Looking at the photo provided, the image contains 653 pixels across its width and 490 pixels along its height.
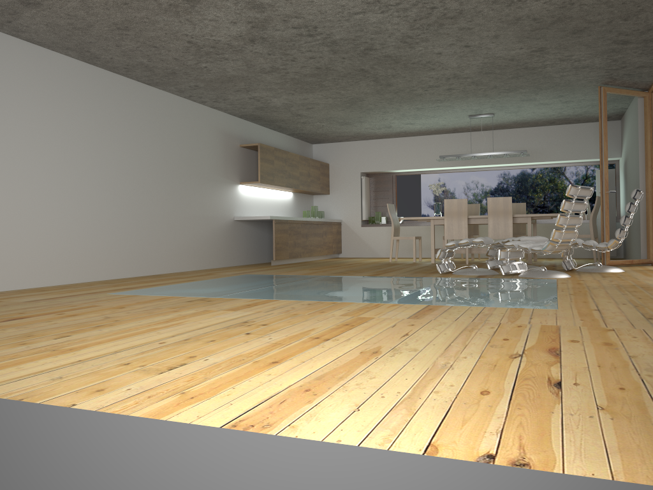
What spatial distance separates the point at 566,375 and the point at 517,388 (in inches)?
10.7

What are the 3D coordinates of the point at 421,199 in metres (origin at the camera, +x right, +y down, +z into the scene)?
(1.99, -0.60, 11.80)

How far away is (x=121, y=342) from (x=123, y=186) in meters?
4.57

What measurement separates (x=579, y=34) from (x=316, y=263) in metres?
5.39

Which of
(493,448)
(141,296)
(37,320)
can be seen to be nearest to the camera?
(493,448)

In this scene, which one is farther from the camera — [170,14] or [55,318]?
[170,14]

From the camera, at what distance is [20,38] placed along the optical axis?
18.1 feet

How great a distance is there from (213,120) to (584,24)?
17.5 feet

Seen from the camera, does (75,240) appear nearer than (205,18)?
No

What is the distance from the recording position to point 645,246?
783 cm

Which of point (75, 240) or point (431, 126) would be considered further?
point (431, 126)

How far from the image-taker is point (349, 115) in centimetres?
929

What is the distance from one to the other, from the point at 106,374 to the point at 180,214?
19.7 ft

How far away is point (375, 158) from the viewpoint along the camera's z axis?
38.5 ft

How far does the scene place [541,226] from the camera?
1053 centimetres

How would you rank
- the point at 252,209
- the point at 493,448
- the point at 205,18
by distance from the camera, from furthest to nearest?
1. the point at 252,209
2. the point at 205,18
3. the point at 493,448

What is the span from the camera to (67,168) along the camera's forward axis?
6051 millimetres

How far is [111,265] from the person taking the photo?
6638 millimetres

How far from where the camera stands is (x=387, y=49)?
600 centimetres

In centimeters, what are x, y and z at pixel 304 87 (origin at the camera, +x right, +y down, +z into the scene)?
(-29, -187, 749)

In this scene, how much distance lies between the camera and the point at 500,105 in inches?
344

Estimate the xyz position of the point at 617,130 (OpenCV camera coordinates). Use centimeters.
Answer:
(394, -132, 765)

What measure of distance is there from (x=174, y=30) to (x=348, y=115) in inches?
172
